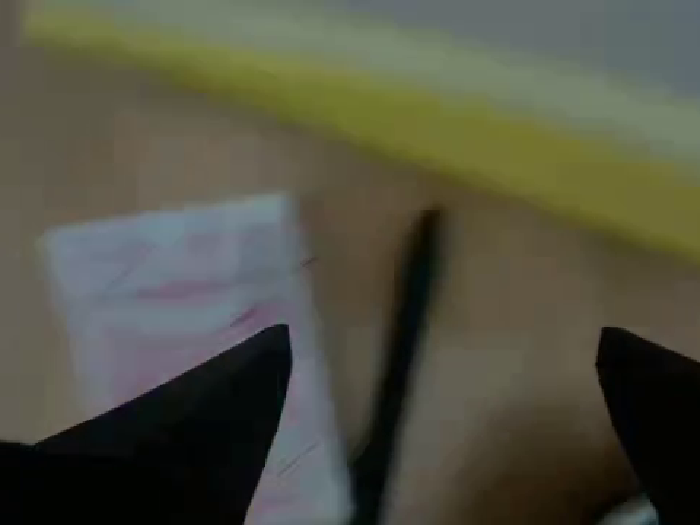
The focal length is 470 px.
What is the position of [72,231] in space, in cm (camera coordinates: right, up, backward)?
(-8.0, 0.9, -14.5)

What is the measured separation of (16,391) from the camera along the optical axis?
15.5cm

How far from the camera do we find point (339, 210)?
136 mm

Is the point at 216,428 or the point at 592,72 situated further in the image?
the point at 592,72

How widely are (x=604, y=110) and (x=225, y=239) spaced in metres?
0.111

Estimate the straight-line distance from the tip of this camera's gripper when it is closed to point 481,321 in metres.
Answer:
0.034

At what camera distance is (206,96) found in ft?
0.445

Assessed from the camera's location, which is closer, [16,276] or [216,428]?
[216,428]

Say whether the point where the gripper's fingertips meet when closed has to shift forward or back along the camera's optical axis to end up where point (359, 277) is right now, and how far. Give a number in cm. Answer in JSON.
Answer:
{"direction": "forward", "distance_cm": 3.1}

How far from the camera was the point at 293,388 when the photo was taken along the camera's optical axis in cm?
14.4

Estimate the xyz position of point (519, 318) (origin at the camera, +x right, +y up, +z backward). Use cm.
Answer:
(5.0, -1.6, -13.3)

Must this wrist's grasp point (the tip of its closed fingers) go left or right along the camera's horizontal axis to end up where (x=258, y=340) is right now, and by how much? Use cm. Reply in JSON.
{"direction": "left", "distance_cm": 3.9}

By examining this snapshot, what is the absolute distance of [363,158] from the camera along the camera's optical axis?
0.134 meters

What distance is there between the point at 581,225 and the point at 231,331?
4.23 inches

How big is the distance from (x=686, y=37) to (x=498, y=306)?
0.086 m

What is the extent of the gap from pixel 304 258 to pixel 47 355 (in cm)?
8.5

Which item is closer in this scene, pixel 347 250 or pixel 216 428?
pixel 216 428

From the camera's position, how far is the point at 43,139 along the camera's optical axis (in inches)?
5.58

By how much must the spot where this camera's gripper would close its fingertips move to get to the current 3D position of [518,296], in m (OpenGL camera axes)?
(0.027, 0.009, -0.025)

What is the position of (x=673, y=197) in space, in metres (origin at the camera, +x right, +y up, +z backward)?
(0.090, 0.018, -0.123)

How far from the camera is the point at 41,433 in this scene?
0.160m

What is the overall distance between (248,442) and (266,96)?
0.302 ft

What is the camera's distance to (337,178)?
0.444 ft

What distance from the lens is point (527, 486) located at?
0.474 feet

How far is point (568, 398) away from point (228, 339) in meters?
0.104
